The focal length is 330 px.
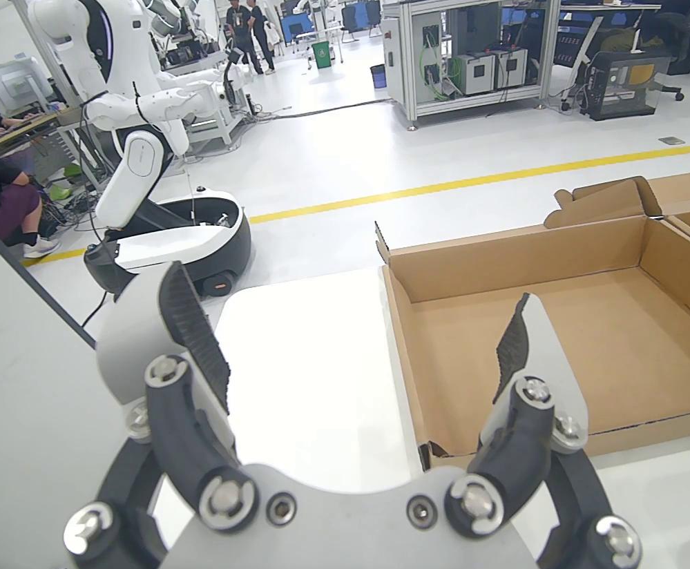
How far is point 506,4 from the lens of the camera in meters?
2.733

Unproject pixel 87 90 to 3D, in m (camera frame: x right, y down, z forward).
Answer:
(-0.828, -0.621, 1.008)

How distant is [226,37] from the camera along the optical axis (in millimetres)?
4403

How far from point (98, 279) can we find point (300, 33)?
5865 millimetres

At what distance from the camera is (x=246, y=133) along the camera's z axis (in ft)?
11.724

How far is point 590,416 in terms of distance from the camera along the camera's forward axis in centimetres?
27.2

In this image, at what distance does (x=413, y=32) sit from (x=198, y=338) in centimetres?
307.3

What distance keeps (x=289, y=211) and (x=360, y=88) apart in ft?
9.316

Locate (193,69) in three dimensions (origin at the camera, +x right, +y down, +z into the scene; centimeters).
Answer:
(-139.8, -197.4, 293.9)

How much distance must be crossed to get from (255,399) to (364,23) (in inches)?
272.82

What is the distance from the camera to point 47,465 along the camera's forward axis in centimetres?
43.2

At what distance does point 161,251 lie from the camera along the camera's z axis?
1379 millimetres

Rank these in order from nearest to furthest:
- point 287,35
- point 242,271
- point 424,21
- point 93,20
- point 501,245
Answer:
point 501,245, point 93,20, point 242,271, point 424,21, point 287,35

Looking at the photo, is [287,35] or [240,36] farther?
[287,35]

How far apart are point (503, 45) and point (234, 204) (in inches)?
112.50

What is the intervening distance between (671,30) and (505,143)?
62.16 inches

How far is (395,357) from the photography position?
372 millimetres

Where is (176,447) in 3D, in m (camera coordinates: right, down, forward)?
(-0.038, 0.036, 0.073)

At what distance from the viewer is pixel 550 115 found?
2.535 metres

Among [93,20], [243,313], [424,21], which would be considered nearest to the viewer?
[243,313]

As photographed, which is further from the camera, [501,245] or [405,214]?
[405,214]

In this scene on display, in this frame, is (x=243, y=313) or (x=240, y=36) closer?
(x=243, y=313)

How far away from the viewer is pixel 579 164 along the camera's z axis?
6.328ft
